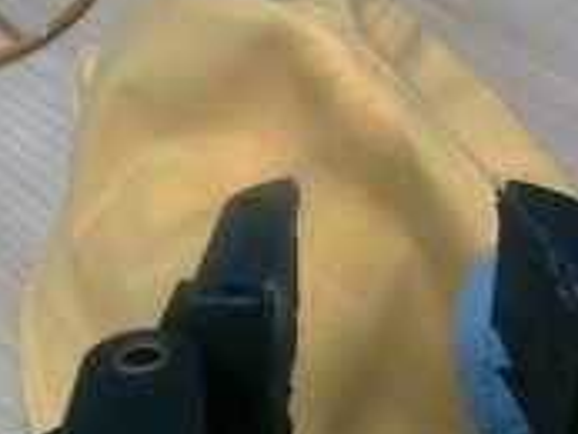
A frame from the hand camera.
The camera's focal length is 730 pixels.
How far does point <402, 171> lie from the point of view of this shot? Approximately 146 mm.
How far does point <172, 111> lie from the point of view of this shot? Approximately 186 mm.
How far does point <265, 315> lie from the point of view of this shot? Approximately 75 mm.
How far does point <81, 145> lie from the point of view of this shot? Approximately 214 mm.
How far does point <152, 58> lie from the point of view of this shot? Approximately 183 mm.
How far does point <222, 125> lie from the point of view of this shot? Approximately 177 mm.
